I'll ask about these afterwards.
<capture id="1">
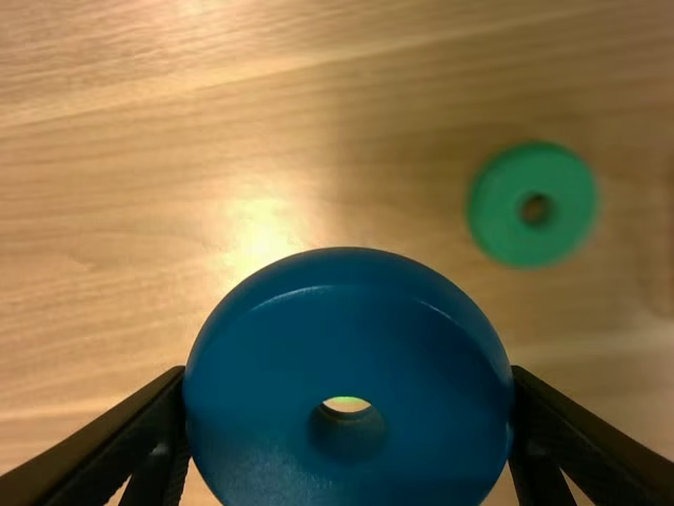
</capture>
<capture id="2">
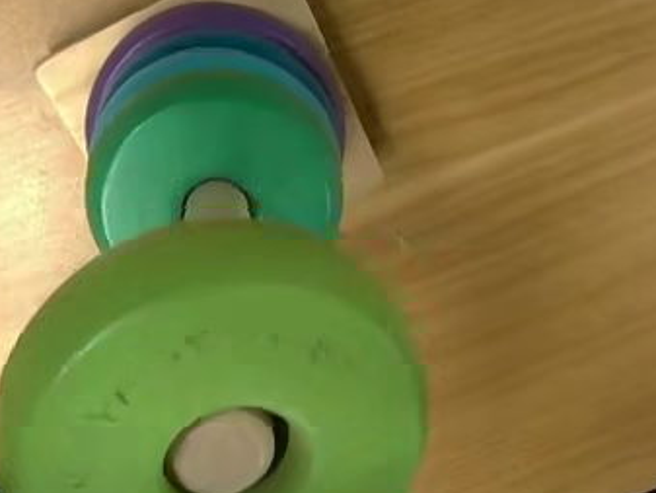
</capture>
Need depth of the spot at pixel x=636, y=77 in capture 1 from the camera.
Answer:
approx. 7.1 inches
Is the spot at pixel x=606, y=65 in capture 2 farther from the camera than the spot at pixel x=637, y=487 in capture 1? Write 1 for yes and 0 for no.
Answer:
1
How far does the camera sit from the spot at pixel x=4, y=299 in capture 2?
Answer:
approx. 10.8 inches
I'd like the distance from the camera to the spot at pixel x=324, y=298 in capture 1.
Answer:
approx. 2.9 inches
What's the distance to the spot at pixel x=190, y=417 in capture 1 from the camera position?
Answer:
approx. 3.1 inches
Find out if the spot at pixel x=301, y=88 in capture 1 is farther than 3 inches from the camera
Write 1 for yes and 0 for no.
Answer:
1
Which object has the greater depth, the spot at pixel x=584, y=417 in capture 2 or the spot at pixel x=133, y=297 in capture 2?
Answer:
the spot at pixel x=584, y=417 in capture 2
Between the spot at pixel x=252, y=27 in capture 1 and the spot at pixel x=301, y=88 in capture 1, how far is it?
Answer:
approx. 1.3 inches
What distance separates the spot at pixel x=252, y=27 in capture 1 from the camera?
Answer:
approx. 7.2 inches
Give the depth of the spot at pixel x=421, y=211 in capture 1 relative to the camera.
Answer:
approx. 7.9 inches
